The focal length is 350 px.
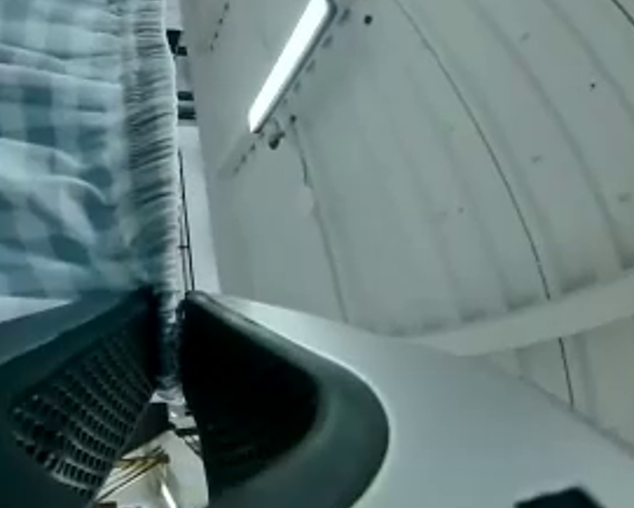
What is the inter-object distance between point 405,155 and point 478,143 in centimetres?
42.0

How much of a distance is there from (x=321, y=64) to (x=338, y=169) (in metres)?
0.745

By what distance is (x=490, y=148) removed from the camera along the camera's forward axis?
152.4 cm

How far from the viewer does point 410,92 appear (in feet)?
5.833

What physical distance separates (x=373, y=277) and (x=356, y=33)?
1.455 m

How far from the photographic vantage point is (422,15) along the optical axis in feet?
5.171

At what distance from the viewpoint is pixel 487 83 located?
144.6cm

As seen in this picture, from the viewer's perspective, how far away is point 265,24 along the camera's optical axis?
8.881 feet

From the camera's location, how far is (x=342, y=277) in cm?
247.4

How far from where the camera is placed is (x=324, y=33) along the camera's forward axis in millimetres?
1696

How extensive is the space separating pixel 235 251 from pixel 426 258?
7.210 ft

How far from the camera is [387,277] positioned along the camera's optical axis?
7.071ft

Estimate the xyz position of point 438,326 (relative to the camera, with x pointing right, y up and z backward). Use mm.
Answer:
(593, -362, -1894)

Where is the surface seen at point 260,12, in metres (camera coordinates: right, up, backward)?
(-0.379, 2.166, -2.735)

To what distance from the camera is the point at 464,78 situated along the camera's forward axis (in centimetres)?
152.1

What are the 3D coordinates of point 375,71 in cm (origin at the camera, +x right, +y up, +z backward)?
(39.3, 100.1, -192.9)
